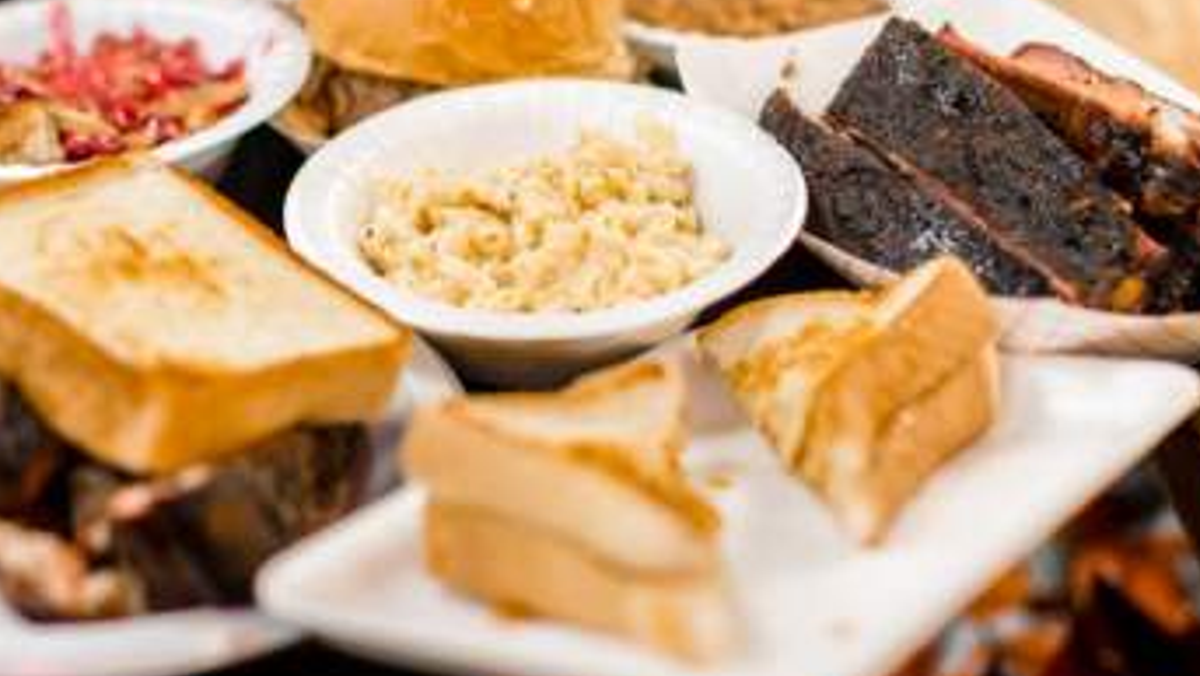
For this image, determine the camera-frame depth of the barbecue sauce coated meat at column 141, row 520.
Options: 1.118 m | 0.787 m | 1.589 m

0.787 m

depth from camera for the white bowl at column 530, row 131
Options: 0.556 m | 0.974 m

0.974 m

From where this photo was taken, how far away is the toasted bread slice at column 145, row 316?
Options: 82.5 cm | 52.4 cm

82.5 cm

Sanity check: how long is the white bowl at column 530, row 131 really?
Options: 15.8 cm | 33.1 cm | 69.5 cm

15.8 cm

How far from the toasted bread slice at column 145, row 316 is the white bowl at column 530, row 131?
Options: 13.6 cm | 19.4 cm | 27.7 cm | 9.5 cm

19.4 cm

